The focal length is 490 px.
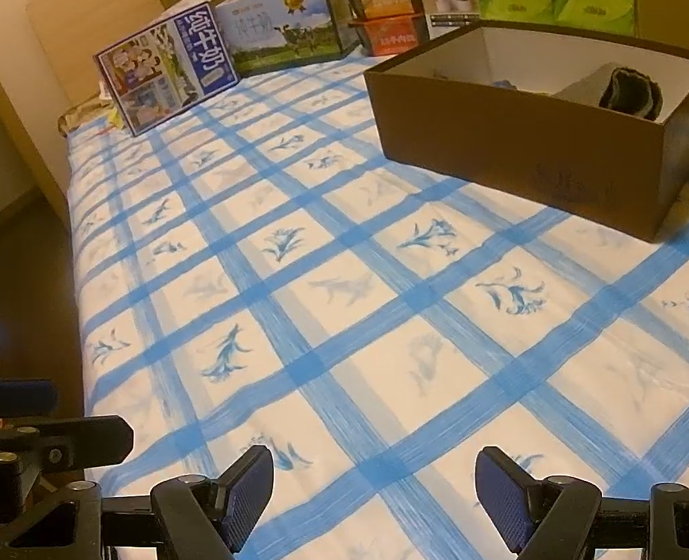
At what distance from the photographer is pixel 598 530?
0.073 meters

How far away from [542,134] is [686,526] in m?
0.411

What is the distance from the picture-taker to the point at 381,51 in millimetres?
992

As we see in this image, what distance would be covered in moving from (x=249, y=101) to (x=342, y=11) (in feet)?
0.964

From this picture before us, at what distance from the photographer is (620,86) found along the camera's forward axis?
401 millimetres

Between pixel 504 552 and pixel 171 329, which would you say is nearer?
pixel 504 552

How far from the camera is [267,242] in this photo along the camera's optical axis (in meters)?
0.544

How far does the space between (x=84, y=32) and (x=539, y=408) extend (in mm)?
1858

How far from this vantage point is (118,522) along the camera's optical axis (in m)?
0.078

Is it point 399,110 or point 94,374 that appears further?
point 399,110

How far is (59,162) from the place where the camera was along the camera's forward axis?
1.701 meters

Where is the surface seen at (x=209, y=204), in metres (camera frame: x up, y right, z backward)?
(0.104, -0.183, -0.658)

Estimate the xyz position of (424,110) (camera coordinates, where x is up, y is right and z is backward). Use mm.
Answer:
(184, 83, -515)

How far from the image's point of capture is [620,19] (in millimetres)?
590

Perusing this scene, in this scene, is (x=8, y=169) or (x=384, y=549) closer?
(x=384, y=549)

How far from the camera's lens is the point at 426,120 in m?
0.521

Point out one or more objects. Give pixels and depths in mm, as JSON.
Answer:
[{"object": "open brown box", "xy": [517, 140], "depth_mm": 445}]

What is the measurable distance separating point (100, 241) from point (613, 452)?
0.699 meters
